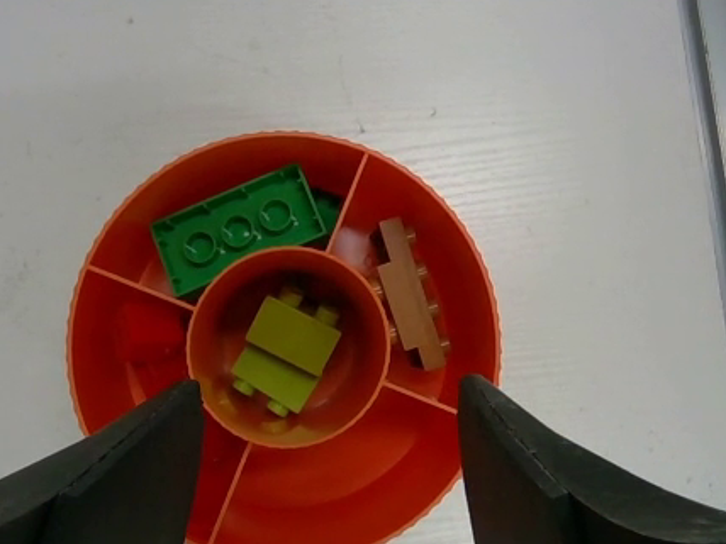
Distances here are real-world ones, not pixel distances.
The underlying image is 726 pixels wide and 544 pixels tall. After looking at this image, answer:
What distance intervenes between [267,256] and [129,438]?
112mm

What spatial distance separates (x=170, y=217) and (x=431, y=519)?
18.8 centimetres

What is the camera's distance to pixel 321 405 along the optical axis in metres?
0.265

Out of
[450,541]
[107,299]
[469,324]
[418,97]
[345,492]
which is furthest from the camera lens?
[418,97]

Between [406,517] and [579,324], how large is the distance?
15.6 cm

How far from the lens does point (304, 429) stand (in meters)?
0.219

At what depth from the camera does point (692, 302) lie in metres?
0.347

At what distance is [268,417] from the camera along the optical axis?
25.9 centimetres

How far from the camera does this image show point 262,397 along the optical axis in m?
0.265

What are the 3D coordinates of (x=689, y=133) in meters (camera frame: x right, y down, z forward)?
(0.172, -0.073, 0.357)

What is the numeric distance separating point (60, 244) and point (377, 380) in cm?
18.8

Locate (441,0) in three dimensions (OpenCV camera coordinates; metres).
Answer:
(0.040, -0.138, 0.349)

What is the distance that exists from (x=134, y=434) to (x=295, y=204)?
0.546ft

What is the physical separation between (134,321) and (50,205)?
11.4 centimetres

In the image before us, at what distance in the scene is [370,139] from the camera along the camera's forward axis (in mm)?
337

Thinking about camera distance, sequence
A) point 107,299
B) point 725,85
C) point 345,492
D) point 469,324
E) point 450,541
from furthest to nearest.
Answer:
point 725,85 > point 450,541 > point 345,492 > point 469,324 > point 107,299

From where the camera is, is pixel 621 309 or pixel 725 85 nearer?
pixel 621 309

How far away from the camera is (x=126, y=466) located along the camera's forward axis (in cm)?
9.7

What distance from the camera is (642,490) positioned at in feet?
0.271

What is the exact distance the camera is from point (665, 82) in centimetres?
35.9

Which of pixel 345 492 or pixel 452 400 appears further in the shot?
pixel 345 492

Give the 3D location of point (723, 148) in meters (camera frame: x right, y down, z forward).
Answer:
(0.201, -0.069, 0.378)

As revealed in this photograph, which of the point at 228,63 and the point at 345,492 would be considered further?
the point at 228,63
